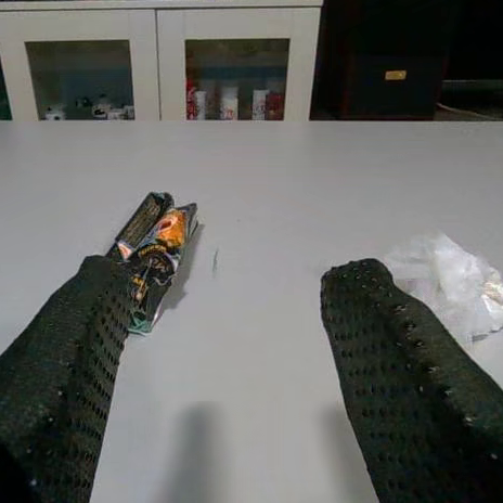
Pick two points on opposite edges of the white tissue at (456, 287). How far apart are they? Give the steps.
Actual size: about 5.8 cm
Endpoints: (409, 243), (500, 328)
Apparent size = sqrt((500 - 409)^2 + (328 - 243)^2) = 125 px
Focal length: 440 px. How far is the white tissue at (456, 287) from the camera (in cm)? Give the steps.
Depth = focal length * actual size / apparent size = 440 * 5.8 / 125 = 20.4 cm
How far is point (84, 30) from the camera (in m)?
0.956
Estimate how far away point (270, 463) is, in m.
0.150
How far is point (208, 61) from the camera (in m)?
1.023
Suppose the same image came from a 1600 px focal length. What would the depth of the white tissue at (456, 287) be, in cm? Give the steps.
Depth = focal length * actual size / apparent size = 1600 * 5.8 / 125 = 74.2 cm
